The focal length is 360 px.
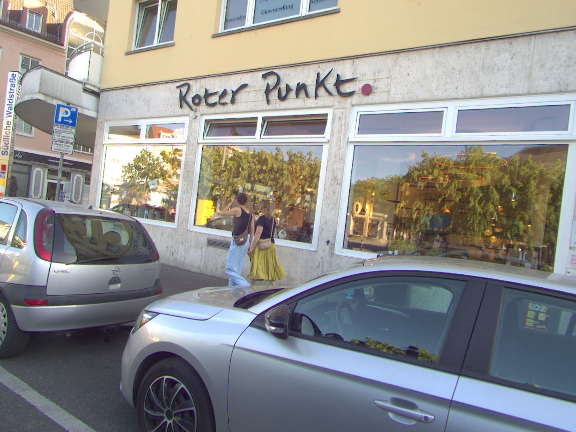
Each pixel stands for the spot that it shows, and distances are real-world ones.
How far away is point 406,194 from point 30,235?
18.6 meters

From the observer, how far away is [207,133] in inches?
323

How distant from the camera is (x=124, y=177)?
10646 mm

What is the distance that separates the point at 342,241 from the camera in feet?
21.2

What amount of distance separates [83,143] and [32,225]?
551 inches

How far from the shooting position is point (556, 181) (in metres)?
6.94

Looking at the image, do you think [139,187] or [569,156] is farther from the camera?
[139,187]

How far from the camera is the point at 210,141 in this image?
7952 mm

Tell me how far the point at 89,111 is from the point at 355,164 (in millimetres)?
7854

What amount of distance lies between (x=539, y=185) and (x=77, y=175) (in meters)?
26.6

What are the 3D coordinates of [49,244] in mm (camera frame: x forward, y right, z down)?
(3164, -2191, 253)

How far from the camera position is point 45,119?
437 inches

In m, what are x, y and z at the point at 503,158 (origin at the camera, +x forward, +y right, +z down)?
(6.39, 3.74, -0.96)

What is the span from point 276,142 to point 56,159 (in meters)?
23.2

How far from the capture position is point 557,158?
7.22 m

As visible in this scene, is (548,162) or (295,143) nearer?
(295,143)

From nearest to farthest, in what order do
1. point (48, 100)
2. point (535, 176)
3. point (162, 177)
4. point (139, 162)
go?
point (48, 100)
point (535, 176)
point (139, 162)
point (162, 177)

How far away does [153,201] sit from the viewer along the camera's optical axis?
356 inches

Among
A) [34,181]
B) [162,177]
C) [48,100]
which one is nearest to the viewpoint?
[48,100]

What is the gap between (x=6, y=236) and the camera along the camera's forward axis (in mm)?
3290

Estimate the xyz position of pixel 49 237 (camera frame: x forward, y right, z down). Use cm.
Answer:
(326, -226, 19)

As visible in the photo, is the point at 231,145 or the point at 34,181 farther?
the point at 34,181

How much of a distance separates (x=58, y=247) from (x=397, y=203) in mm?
10141
